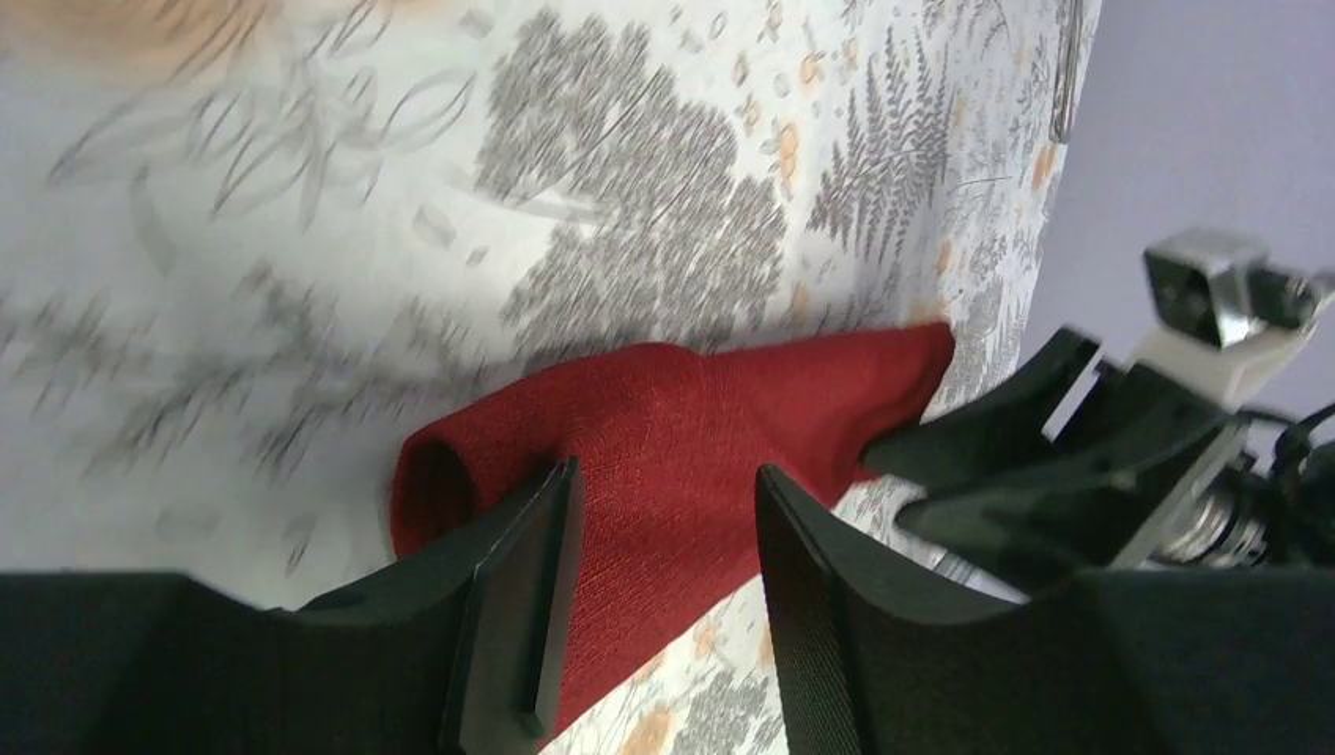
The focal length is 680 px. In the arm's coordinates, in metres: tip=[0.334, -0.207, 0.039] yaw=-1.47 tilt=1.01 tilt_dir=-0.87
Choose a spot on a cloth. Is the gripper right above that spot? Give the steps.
Cloth: pixel (669, 417)
Going straight down, the gripper lands at: (606, 449)
Gap right in the image ≈ 0.023 m
Gap up in the image ≈ 0.001 m
Image right, in the arm's axes = (cos(yaw), sin(yaw)) = (cos(-1.47), sin(-1.47)) = (0.101, -0.995)
Image up, in the arm's axes = (-sin(yaw), cos(yaw)) = (0.995, 0.101)
Move = gap right × image right + gap up × image up = 0.023 × (0.101, -0.995) + 0.001 × (0.995, 0.101) = (0.003, -0.023) m
Goal = tip + move = (0.334, -0.207) + (0.003, -0.023) = (0.337, -0.230) m
Distance to move = √(0.003² + (-0.023)²) = 0.023 m
Lined up (within 0.02 m)? 0.023 ≥ 0.02, so no
